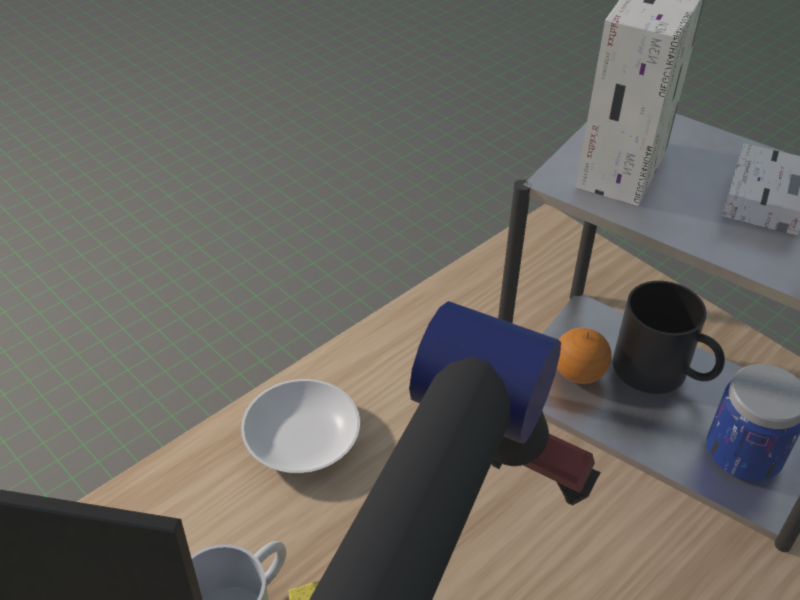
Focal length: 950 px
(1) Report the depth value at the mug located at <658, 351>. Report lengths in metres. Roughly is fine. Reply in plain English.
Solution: The camera is 1.05 metres from the mug located at <658, 351>.
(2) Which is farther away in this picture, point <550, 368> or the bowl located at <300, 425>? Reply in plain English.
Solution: The bowl located at <300, 425> is further.
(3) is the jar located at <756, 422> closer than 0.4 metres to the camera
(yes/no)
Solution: no
